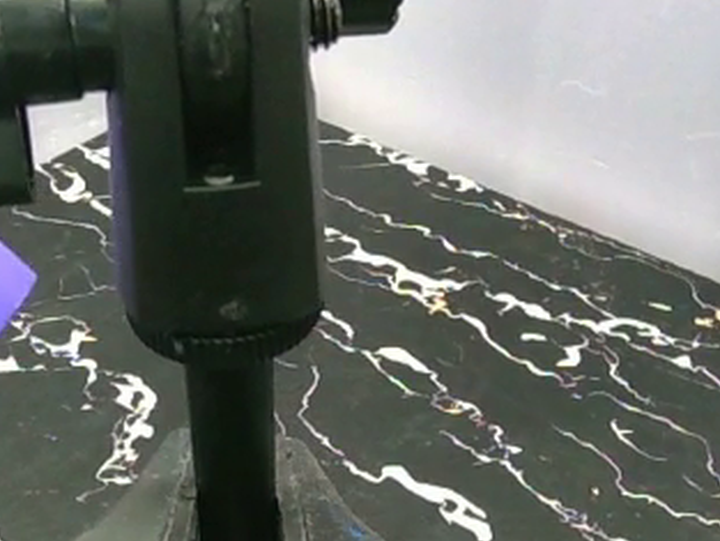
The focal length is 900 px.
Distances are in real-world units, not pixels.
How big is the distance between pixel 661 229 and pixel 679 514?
196 millimetres

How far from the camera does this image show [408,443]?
0.386 meters

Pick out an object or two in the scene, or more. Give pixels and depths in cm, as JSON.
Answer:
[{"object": "thin stand pole", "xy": [240, 479], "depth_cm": 10.0}]

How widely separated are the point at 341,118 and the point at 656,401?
32.2cm

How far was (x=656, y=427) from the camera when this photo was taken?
0.399 m

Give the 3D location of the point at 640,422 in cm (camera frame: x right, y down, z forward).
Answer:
(12.0, 6.6, 40.0)

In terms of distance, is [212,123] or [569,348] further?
[569,348]

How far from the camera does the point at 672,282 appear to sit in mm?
478

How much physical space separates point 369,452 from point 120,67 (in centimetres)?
32.6

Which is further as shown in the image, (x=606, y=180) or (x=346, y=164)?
(x=346, y=164)

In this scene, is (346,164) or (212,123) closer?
(212,123)

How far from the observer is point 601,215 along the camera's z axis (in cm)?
53.4

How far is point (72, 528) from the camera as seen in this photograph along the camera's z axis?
0.344 meters

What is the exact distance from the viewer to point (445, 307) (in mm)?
459

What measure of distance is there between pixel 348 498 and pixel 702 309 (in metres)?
0.211

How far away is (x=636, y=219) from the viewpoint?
522 mm

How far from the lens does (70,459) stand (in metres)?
0.372

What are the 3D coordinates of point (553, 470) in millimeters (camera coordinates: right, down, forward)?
(79, 83, 377)
